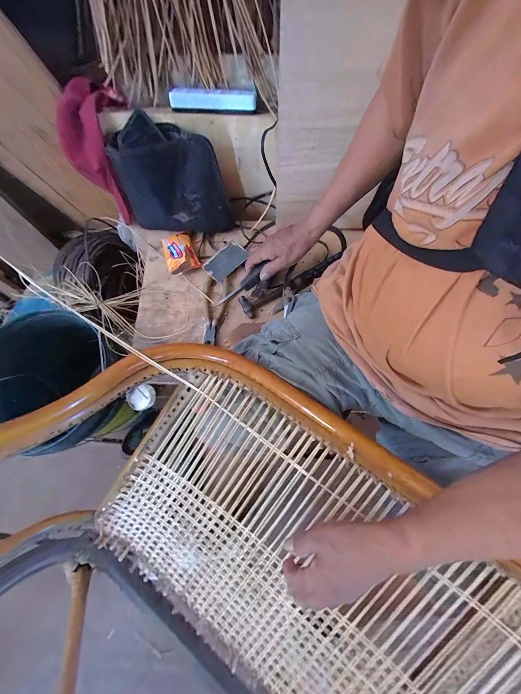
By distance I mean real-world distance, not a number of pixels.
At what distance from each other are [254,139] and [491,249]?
1.683 ft

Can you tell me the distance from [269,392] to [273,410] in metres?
0.028

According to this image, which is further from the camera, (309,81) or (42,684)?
(42,684)

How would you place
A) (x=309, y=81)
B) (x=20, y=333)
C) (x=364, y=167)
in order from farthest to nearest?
1. (x=20, y=333)
2. (x=309, y=81)
3. (x=364, y=167)

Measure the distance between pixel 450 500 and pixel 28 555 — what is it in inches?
22.84

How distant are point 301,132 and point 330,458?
1.824 ft

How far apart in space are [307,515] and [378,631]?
0.164m

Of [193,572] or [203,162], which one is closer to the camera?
[193,572]

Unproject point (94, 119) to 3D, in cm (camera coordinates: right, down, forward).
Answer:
(-32.3, -44.4, 45.3)

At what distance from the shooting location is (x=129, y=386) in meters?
0.363

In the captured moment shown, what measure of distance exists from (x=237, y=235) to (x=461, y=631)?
2.394 ft

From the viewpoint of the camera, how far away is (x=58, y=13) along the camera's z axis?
44.9 centimetres

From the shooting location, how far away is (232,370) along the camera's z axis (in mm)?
383

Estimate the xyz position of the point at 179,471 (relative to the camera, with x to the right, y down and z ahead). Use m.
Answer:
(-0.132, 0.203, 0.395)

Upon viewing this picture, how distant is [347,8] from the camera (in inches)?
13.19

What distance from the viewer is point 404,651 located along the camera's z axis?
32.5 cm

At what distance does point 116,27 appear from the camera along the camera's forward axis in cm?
41.0

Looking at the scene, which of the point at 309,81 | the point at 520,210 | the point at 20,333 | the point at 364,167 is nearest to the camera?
the point at 520,210

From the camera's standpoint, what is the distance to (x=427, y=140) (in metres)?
0.194

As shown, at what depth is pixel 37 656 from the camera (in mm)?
612

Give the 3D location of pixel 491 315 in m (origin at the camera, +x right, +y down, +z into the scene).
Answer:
(0.200, -0.027, 0.209)

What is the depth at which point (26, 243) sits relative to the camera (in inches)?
34.97

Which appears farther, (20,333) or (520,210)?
(20,333)
